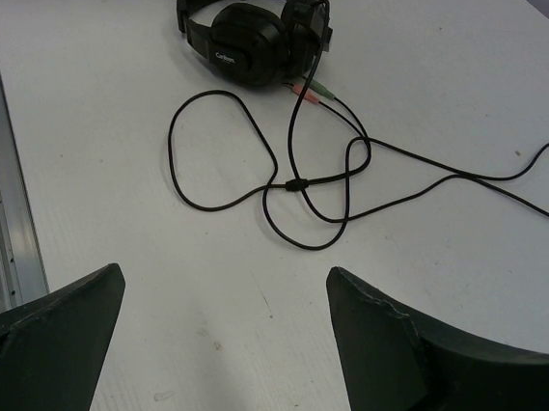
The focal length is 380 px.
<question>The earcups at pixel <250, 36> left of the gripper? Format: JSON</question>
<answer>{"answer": false}</answer>
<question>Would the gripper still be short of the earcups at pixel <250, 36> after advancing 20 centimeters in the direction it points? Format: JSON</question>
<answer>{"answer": true}</answer>
